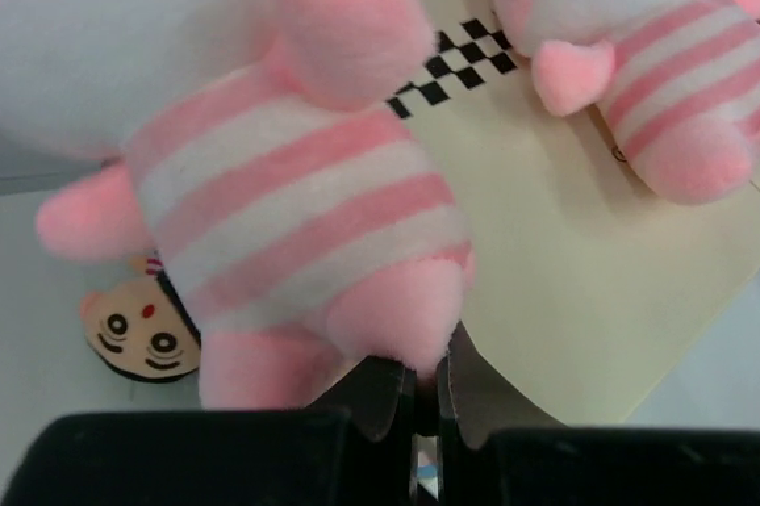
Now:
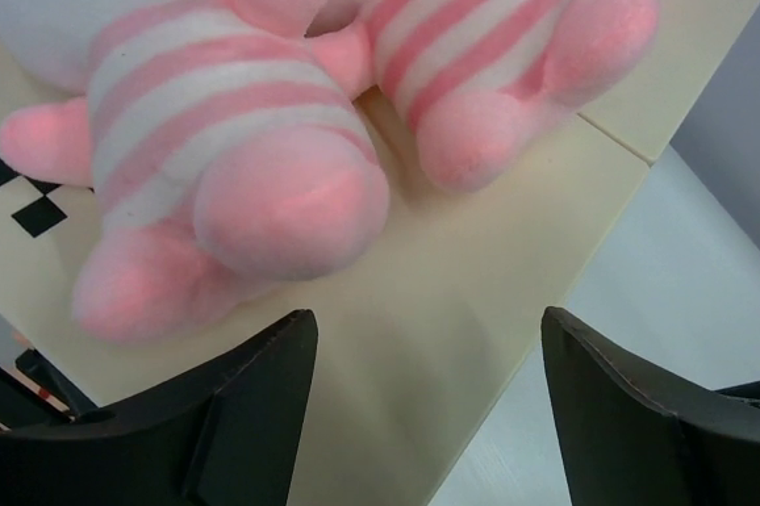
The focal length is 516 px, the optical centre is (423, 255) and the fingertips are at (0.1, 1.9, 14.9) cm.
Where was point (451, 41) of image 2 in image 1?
[699, 74]
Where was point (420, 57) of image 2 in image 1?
[673, 80]
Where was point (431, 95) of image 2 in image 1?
[680, 113]
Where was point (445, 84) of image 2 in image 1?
[694, 107]
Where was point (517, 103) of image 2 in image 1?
[743, 137]
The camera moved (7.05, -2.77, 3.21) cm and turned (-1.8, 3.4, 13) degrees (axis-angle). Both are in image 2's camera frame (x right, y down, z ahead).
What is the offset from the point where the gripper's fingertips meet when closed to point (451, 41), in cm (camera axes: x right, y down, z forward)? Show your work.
Same point in image 1: (699, 74)
Lens distortion: small
Corrected for the turn = (699, 74) rotated by (1.8, -3.4, -13) degrees = (616, 7)
Shift in x = 616 - 451 = 165 px
Pixels from centre = 616 - 423 = 193 px
Depth = (focal length * move right - pixels from centre * move ahead) / shift = (516 * 7.05 - 193 * 3.21) / 165 = (3637.8 - 619.53) / 165 = 3018.27 / 165 = 18.3 cm
Right of the camera = (x - centre x) * depth / focal length = (451 - 423) * 18.3 / 516 = 1.0 cm
Down from the camera = (y - centre y) * depth / focal length = (41 - 255) * 18.3 / 516 = -7.6 cm
From the fingertips = (right, down, depth) - fingertips = (1.0, -7.6, 18.3) - (0.1, 1.9, 14.9) = (0.9, -9.5, 3.4) cm
If I closed now, would that point be between the fingertips? no
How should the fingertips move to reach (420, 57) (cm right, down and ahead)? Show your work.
Same point in image 1: (673, 80)
Lens distortion: small
Corrected for the turn = (673, 80) rotated by (1.8, -3.4, -13) degrees = (593, 18)
Shift in x = 593 - 420 = 173 px
Pixels from centre = 593 - 423 = 170 px
Depth = (focal length * move right - pixels from centre * move ahead) / shift = (516 * 7.05 - 170 * 3.21) / 173 = (3637.8 - 545.7) / 173 = 3092.1 / 173 = 17.9 cm
Right of the camera = (x - centre x) * depth / focal length = (420 - 423) * 17.9 / 516 = -0.1 cm
Down from the camera = (y - centre y) * depth / focal length = (57 - 255) * 17.9 / 516 = -6.9 cm
From the fingertips = (right, down, depth) - fingertips = (-0.1, -6.9, 17.9) - (0.1, 1.9, 14.9) = (-0.2, -8.8, 3.0) cm
If I closed now, would that point be between the fingertips? no
